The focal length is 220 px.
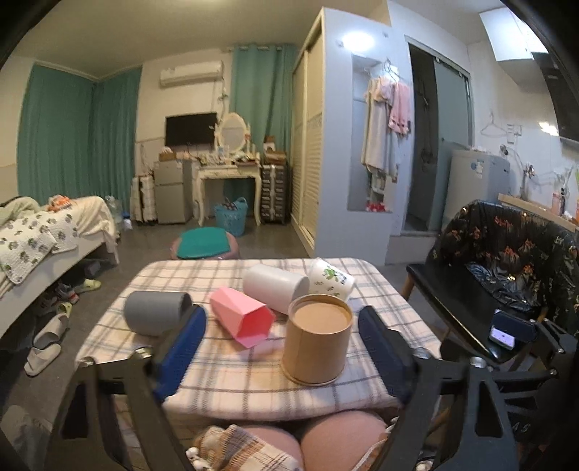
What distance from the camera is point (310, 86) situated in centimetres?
163.8

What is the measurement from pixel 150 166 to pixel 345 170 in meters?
2.661

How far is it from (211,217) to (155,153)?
4.190 ft

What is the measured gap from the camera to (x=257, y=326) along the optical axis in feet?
0.970

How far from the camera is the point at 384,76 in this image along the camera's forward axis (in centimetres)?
108.7

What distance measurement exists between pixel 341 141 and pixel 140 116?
113.60 inches

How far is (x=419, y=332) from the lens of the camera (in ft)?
1.010

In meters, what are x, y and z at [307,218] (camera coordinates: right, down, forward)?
(0.240, -0.275, 2.026)

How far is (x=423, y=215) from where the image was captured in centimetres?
247.1

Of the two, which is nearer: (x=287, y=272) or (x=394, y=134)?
(x=287, y=272)

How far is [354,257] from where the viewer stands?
5.403 feet

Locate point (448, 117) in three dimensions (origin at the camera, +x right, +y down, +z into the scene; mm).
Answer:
(1450, -1135, 1265)

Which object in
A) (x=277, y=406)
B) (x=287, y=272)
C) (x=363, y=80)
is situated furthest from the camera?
(x=363, y=80)

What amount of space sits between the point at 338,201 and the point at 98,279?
6.172 ft

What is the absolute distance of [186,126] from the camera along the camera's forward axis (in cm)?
243.9

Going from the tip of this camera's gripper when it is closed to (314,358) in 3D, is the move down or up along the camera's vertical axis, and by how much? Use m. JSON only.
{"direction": "down", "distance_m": 0.085}

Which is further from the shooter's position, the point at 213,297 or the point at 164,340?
the point at 213,297

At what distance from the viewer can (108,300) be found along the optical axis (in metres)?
1.080

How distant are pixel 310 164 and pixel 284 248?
785 mm

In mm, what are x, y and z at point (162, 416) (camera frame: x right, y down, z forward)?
(-33, 47, 43)

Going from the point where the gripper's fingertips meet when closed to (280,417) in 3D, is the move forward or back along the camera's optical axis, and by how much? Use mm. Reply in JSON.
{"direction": "forward", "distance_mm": 72}

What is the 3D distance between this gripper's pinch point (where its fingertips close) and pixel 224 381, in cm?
18.0

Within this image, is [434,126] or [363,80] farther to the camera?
[434,126]

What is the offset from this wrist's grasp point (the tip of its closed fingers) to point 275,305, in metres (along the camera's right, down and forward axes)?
(-0.008, 0.056, 0.218)

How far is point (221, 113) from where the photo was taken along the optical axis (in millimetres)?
2464

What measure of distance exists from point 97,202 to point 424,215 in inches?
135.96

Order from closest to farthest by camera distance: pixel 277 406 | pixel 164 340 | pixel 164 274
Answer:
pixel 164 340
pixel 277 406
pixel 164 274
